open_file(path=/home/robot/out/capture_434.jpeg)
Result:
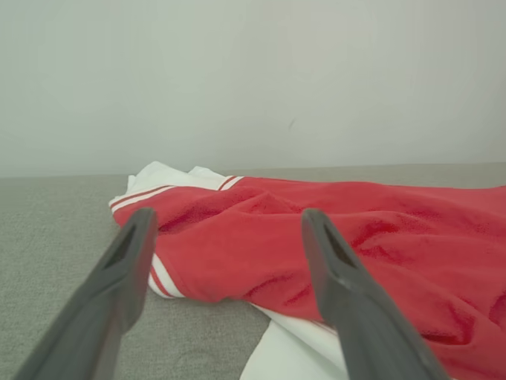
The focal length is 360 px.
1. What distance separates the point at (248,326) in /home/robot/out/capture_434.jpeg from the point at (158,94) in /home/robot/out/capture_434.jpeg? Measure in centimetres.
about 42.6 centimetres
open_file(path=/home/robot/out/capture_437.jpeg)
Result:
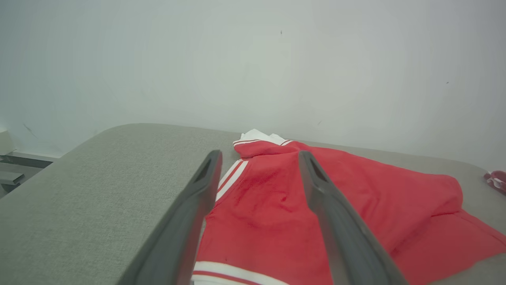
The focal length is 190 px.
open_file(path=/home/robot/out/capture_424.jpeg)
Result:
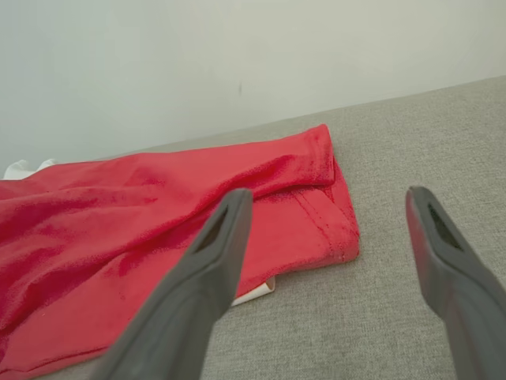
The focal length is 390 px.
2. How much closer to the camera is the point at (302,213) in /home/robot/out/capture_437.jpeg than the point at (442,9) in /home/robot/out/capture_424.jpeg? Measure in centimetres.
25.8 centimetres
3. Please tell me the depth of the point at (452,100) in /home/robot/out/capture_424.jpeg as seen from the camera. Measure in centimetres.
about 36.6 centimetres
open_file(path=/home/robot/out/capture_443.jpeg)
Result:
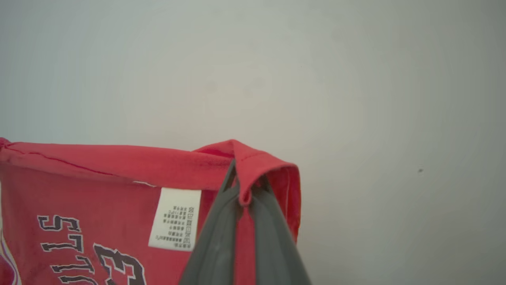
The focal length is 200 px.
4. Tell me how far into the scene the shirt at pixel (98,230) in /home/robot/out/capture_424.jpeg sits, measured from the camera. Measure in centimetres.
about 32.0 centimetres
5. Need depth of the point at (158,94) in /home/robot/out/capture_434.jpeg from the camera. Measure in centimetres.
about 55.4 centimetres
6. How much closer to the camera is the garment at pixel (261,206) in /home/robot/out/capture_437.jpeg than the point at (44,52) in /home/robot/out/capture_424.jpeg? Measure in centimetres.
42.2 centimetres
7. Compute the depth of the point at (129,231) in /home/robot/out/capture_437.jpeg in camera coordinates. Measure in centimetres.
about 21.7 centimetres
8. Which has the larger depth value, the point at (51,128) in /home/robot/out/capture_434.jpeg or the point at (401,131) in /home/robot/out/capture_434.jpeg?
the point at (401,131) in /home/robot/out/capture_434.jpeg
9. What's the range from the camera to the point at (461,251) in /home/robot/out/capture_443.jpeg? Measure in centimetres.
about 31.7 centimetres
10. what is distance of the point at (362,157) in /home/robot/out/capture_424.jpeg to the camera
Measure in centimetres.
about 31.4 centimetres
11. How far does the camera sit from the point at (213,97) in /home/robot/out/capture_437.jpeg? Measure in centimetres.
about 62.6 centimetres
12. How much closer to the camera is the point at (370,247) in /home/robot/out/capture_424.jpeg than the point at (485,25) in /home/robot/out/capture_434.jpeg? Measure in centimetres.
41.8 centimetres
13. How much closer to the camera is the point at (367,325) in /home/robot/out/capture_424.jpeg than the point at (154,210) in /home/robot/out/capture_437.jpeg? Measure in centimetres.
5.7 centimetres
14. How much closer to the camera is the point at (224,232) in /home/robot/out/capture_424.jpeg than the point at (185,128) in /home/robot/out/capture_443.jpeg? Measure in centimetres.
31.2 centimetres
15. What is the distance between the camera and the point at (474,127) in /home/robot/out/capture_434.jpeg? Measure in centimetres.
about 74.1 centimetres
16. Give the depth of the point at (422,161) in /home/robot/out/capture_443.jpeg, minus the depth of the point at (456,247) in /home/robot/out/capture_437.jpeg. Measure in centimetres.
5.2 centimetres
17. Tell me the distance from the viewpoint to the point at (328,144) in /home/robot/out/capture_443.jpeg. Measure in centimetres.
about 32.6 centimetres
